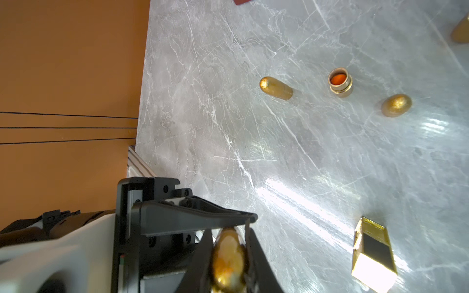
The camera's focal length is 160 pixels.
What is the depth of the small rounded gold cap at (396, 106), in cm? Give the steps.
Real span ≈ 1.7 cm
Edges: (391, 96), (401, 114)
Span in pixels = √((401 − 391)² + (114 − 96)²) = 21 px
Distance = focal length × real span ÷ span in pixels = 160 × 1.7 ÷ 21 = 13.0 cm
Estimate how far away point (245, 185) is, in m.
0.29
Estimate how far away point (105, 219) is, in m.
0.11
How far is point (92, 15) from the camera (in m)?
0.42
